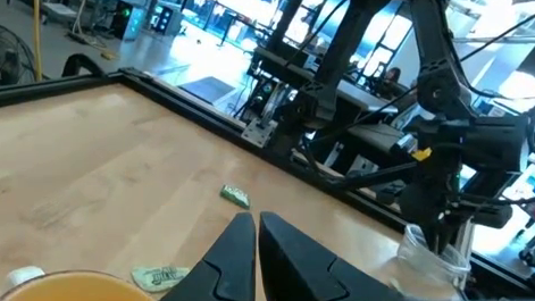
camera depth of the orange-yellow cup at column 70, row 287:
171mm
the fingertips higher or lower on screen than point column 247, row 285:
higher
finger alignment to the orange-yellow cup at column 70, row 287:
79mm left and 59mm down
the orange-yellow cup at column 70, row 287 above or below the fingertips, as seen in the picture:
below
